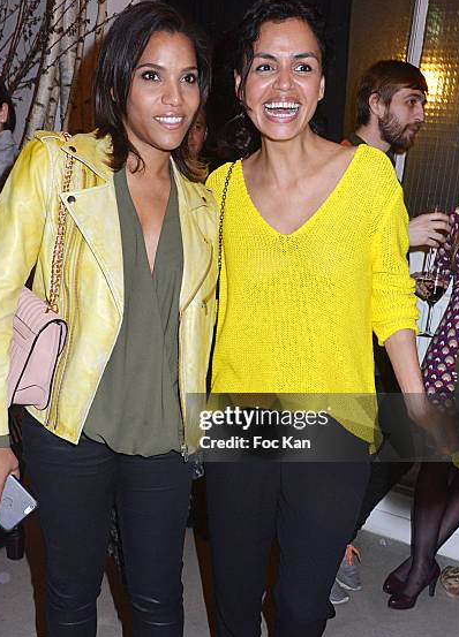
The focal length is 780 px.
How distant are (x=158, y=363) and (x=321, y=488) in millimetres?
441

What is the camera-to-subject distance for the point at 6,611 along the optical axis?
2.41 m

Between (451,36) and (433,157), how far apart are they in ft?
1.52

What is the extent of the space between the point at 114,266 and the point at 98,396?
10.4 inches

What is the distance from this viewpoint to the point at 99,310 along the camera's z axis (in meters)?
1.49

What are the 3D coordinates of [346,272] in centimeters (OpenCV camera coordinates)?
(24, -9, 159)

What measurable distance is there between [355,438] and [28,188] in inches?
33.5

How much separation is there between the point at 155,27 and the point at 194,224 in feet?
1.29

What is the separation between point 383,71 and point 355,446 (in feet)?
4.94

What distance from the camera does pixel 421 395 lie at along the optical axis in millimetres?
1700

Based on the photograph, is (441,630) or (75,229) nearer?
(75,229)

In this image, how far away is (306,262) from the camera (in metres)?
1.59

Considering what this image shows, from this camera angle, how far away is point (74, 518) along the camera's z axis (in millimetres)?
1592

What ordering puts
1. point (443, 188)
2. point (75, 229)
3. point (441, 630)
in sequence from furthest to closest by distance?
point (443, 188) > point (441, 630) > point (75, 229)

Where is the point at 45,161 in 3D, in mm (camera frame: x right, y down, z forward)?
(-349, -298, 1471)

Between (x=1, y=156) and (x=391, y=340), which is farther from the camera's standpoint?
(x=1, y=156)

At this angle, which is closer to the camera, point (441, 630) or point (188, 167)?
point (188, 167)

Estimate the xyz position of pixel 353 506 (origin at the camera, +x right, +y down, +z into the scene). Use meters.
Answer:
(0.27, 0.41, 1.69)

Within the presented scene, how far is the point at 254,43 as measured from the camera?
161 cm

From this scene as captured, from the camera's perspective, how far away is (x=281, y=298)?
1603mm

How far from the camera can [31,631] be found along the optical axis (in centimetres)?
230

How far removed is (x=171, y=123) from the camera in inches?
60.0

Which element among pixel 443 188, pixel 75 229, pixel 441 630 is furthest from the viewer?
pixel 443 188
